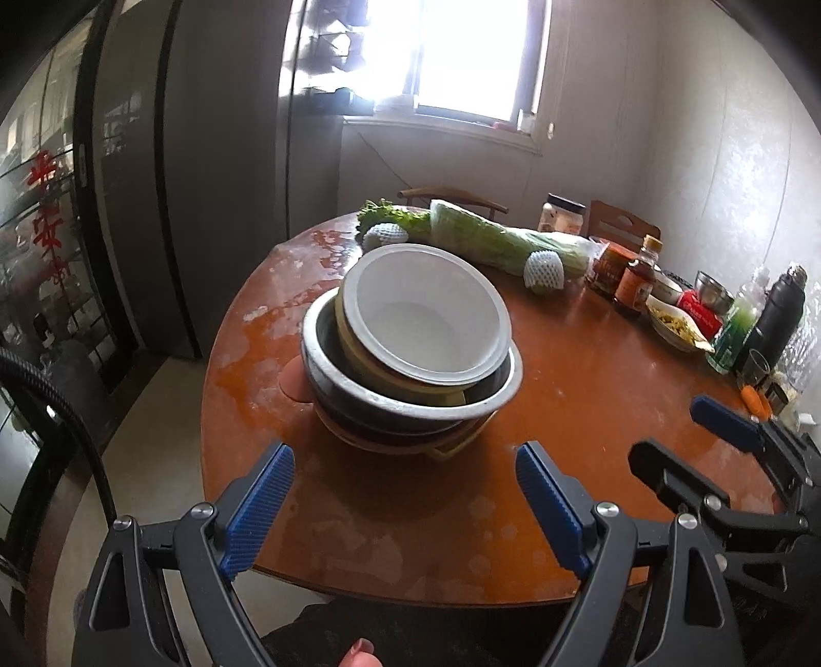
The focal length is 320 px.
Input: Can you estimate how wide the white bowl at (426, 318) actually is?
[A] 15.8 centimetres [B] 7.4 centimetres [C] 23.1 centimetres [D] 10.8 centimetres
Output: D
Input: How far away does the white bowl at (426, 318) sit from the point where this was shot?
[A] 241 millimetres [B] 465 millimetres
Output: A
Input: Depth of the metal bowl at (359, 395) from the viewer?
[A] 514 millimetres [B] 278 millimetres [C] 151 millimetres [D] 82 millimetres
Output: C
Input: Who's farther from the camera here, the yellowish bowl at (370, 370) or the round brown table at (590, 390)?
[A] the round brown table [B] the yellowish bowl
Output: A
